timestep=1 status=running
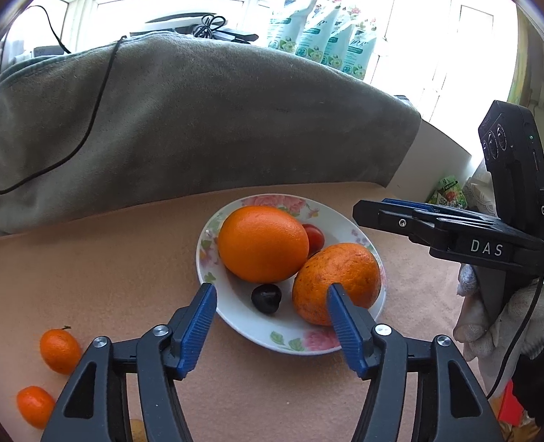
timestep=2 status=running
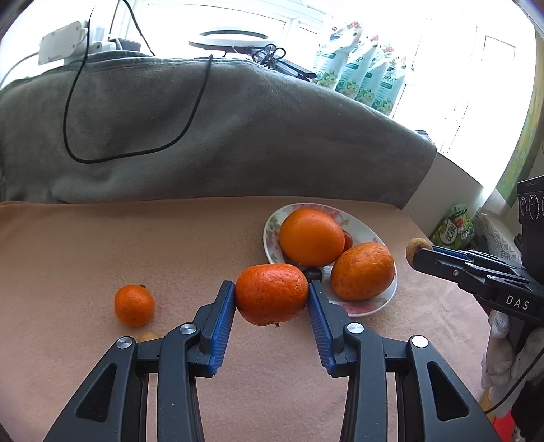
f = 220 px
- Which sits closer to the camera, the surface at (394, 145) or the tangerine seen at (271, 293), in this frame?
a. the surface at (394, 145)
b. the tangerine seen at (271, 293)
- b.
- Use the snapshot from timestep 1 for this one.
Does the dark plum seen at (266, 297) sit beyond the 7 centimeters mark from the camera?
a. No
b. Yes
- b.
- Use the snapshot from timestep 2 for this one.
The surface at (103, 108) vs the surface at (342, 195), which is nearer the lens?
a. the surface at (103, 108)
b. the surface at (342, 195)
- a.
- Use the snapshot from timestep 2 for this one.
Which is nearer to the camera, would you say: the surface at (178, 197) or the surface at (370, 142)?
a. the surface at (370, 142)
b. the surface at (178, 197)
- b.
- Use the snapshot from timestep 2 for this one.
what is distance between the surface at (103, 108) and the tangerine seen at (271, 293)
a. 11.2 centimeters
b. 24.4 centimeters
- b.
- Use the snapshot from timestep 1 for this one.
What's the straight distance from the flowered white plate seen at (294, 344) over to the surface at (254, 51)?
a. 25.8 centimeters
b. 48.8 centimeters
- a.
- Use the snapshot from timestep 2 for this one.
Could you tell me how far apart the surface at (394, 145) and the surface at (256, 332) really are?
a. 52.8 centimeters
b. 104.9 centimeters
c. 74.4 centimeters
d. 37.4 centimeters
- d.
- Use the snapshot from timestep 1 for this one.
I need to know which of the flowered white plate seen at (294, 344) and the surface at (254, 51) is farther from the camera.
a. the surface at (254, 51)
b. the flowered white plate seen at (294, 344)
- a.
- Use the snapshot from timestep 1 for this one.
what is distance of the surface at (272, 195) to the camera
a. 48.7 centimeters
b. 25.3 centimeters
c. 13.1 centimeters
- b.
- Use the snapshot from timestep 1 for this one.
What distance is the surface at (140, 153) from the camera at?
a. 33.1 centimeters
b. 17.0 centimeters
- b.
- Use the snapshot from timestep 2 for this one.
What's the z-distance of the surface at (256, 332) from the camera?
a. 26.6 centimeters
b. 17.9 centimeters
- b.
